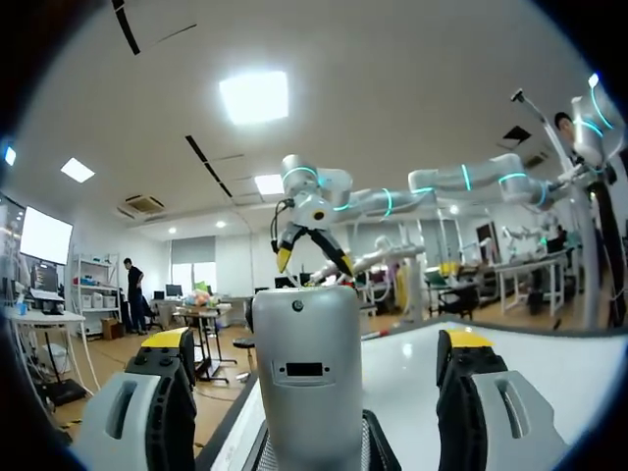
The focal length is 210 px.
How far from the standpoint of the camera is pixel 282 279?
4.249 meters

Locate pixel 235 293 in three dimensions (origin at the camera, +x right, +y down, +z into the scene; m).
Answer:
(-1.918, 1.188, 4.449)

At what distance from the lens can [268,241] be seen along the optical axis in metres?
4.827

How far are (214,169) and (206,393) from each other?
9.044 feet

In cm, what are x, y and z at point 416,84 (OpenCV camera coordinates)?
(96.1, -155.5, 143.5)

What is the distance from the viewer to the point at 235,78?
1.217m

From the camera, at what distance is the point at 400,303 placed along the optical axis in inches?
160.41

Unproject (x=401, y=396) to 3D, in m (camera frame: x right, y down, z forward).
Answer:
(0.129, 0.241, 0.239)

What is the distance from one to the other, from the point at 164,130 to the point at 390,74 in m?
2.361

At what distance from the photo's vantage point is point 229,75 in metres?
1.199

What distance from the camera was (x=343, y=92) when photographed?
1611 millimetres

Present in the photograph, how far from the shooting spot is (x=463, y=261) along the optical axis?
14.161 feet

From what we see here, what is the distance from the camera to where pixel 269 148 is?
7.803ft

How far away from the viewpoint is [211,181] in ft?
9.264

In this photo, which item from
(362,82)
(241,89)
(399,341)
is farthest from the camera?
(362,82)

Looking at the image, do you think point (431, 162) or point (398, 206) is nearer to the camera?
point (398, 206)

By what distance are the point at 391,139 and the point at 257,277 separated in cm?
389.2

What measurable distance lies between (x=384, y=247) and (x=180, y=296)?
4.967 meters

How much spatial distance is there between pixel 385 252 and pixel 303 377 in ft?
5.197

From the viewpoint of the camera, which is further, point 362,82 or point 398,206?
point 362,82

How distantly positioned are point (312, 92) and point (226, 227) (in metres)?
3.788

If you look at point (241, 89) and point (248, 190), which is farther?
point (248, 190)

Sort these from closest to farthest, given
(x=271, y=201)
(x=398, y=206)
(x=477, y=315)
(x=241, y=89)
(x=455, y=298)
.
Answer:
(x=398, y=206) < (x=241, y=89) < (x=455, y=298) < (x=477, y=315) < (x=271, y=201)
